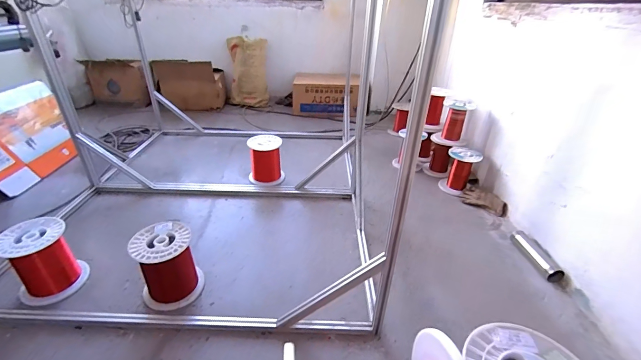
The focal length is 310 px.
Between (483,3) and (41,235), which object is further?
(483,3)

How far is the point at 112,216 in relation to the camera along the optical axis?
59.02 inches

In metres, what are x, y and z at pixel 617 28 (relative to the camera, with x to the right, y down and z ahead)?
(0.957, -0.490, 1.049)

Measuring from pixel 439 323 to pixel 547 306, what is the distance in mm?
380

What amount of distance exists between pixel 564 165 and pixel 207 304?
4.713ft

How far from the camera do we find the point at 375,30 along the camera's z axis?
2450mm

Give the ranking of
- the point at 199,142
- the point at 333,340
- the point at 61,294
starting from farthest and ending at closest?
the point at 199,142 > the point at 61,294 > the point at 333,340

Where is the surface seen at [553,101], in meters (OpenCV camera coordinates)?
(0.923, -0.310, 1.275)

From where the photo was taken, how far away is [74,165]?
187.9 centimetres

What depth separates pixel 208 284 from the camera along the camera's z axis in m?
1.17

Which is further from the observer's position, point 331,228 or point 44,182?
point 44,182

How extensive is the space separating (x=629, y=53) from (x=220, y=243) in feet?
5.24

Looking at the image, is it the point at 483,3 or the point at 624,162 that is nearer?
the point at 624,162

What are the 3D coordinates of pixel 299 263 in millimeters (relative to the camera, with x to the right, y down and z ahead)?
(-91, 354, 1312)

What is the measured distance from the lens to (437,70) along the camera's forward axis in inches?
94.76

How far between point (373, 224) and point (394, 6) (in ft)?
5.54

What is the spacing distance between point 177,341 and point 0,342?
21.78 inches

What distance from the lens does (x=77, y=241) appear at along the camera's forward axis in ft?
4.44

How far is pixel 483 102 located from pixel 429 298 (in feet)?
3.75

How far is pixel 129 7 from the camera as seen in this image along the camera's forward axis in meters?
1.92

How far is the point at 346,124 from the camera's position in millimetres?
2192

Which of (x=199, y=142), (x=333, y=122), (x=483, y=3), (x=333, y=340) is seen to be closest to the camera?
(x=333, y=340)

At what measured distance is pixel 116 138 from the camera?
217.7 centimetres
